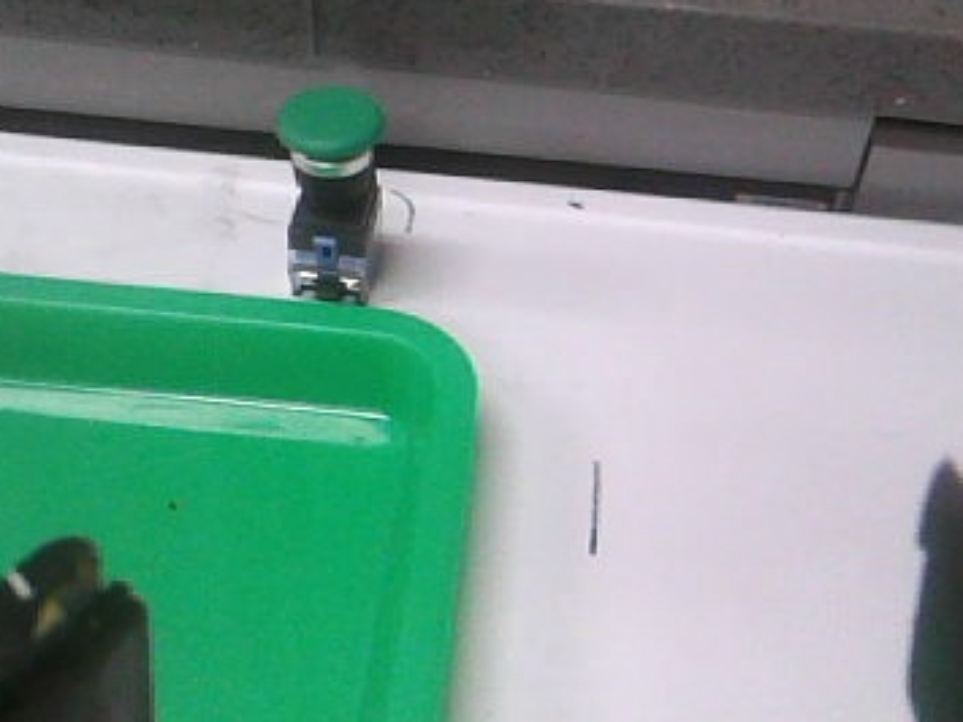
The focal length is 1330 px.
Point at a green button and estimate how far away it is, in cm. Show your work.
Location: (329, 126)
Edge pixels: (278, 124), (383, 124)
Size in pixels = 383 - 278 = 105 px
Physical size ≈ 3.7 cm
Distance = focal length · physical size / size in pixels = 1330 · 3.7 / 105 = 46.9 cm
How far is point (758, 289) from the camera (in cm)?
52.6
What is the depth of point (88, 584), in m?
0.103
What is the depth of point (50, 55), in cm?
55.2
